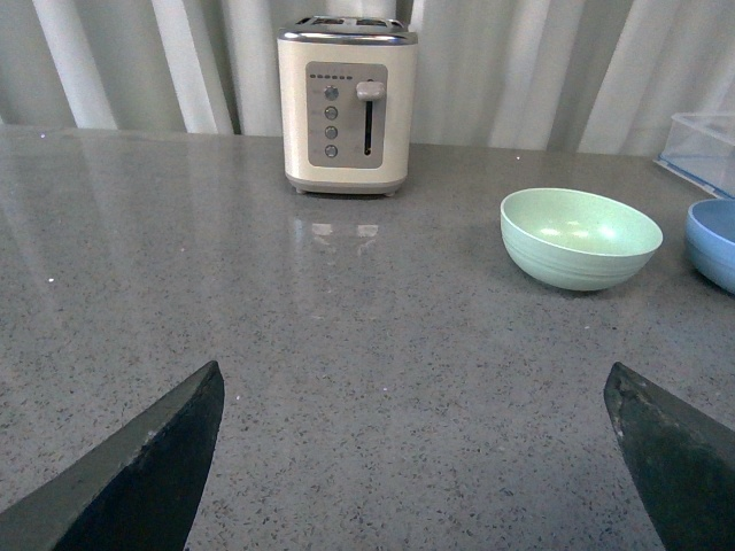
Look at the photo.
The camera is separated from the green bowl near (580, 235) by 46.6cm.
The distance from the camera to the blue bowl near (714, 239) is 40.0cm.
The nearer to the camera, of the spot at (496, 496) and the spot at (677, 160), is the spot at (496, 496).
The blue bowl near (714, 239) and the green bowl near (580, 235) sit about 11.1cm from each other.
The photo places the spot at (335, 379) at a depth of 30.7cm.
The distance of the spot at (677, 160) from the spot at (453, 100) is about 36.3cm.
The range from the camera to the spot at (453, 100) is 74.6cm.
The spot at (207, 158) sits 67.5cm from the camera.
